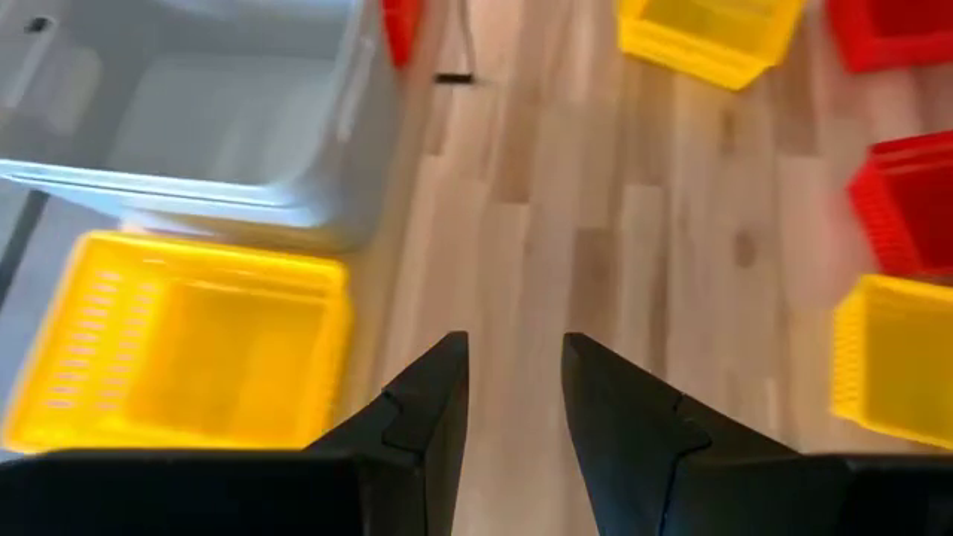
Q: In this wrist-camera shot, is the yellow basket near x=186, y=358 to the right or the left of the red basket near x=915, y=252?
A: Left.
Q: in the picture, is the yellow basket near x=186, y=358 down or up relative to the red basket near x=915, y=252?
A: Down.
